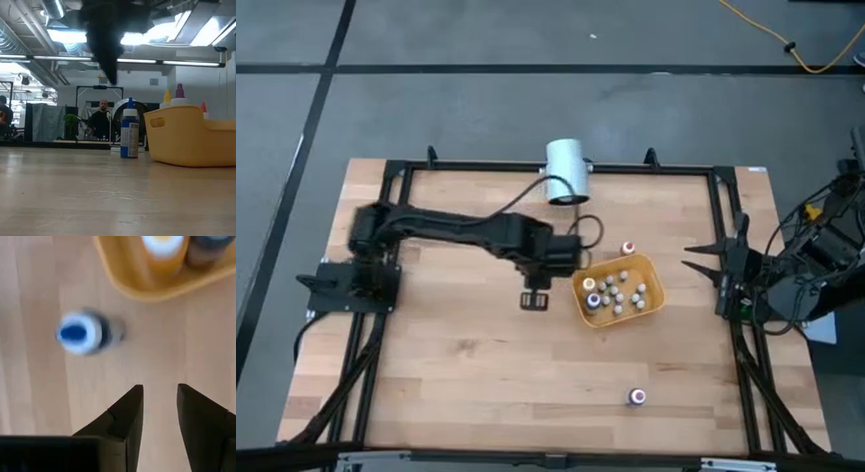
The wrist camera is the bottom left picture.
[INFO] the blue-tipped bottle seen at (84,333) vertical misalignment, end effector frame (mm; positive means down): -21
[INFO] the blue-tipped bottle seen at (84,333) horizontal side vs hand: left
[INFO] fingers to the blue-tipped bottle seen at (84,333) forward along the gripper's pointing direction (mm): 42
